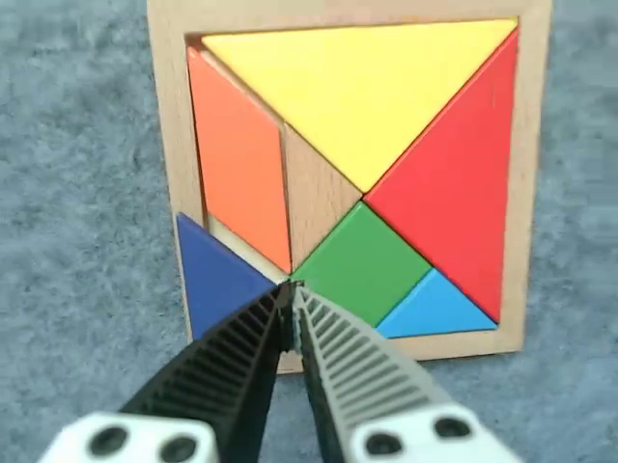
which one is more distant the spot at pixel x=233, y=53 or the spot at pixel x=133, y=418 -> spot at pixel x=233, y=53
What's the camera's distance to the spot at pixel x=487, y=224? Use centimetres. Number only. -> 14.7
What distance is there between the spot at pixel x=532, y=198 and the spot at pixel x=384, y=150? Use centimetres. Number only. -> 5.3
Please tell me the depth of the spot at pixel x=532, y=198 as seen from the camera. Use centimetres. Number only. -> 14.7
How far does the camera sit from the spot at pixel x=545, y=170? Use centimetres. Number only. -> 15.4
